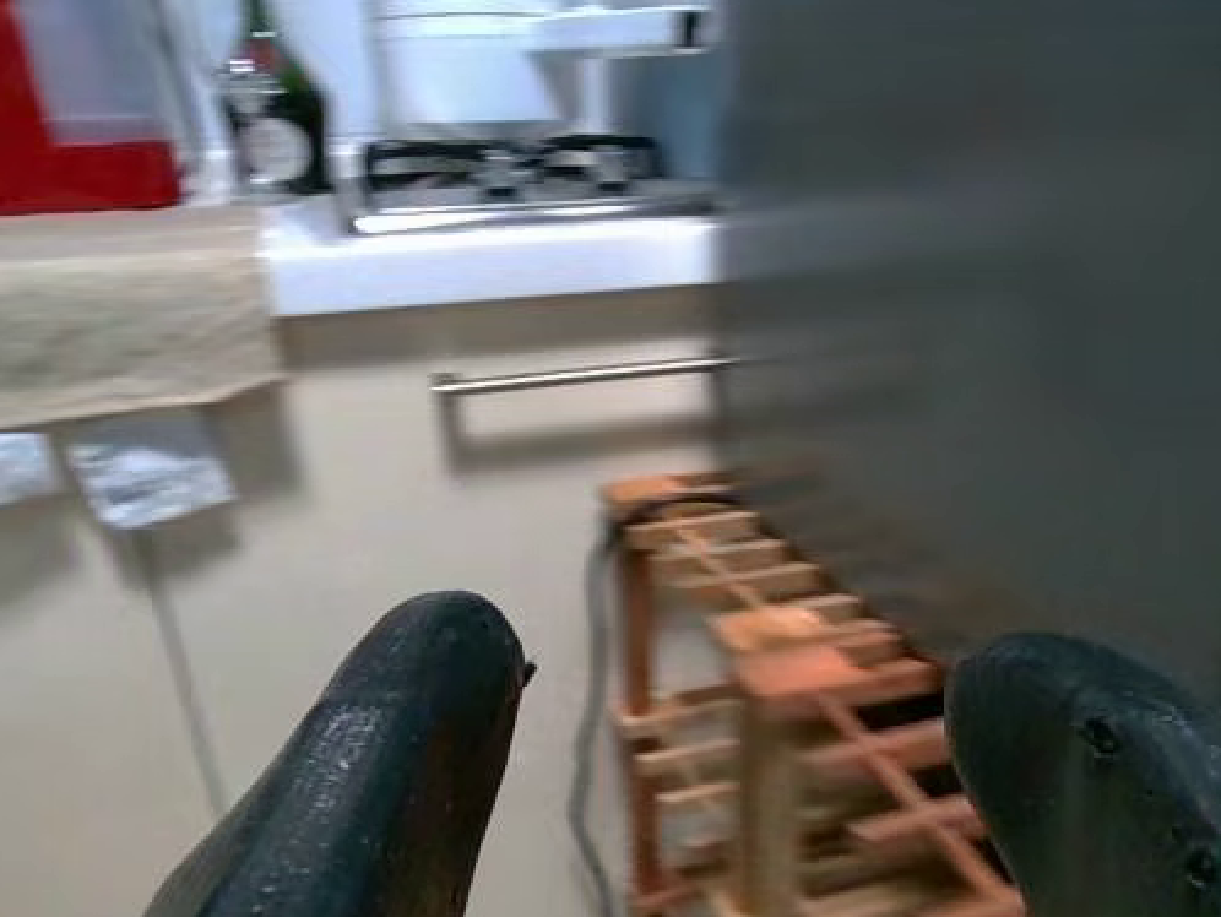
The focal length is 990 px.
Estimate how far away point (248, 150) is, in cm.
93.5
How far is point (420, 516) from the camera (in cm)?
67.2
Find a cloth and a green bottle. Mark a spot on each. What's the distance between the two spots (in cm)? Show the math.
Cloth: pixel (15, 319), depth ≈ 53.3 cm
Green bottle: pixel (273, 96), depth ≈ 90.8 cm
Gap across the image ≈ 30.6 cm
Depth gap = 90.8 − 53.3 = 37.5 cm
Total distance = √(gap across the image² + depth gap²) = √(30.6² + 37.5²) = 48.4 cm
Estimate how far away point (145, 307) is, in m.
0.548
